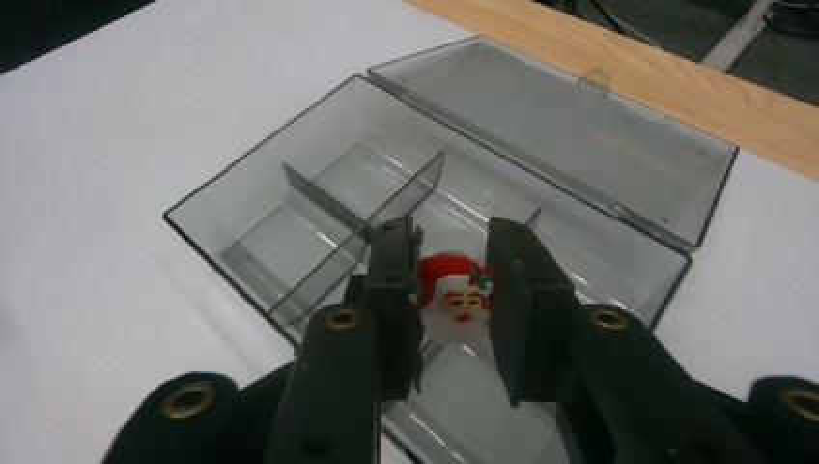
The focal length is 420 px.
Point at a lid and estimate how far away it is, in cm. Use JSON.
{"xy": [644, 167], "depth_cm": 24.2}
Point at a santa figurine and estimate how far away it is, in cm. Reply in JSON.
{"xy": [456, 281], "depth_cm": 9.0}
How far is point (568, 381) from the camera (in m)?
0.073
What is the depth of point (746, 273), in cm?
20.6
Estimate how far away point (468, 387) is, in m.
0.181
